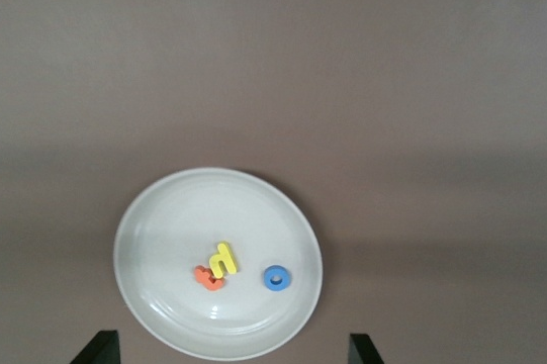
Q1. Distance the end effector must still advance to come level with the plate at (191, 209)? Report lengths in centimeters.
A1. 21.3cm

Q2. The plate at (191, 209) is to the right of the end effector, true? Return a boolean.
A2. false

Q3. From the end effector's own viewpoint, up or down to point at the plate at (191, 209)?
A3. up

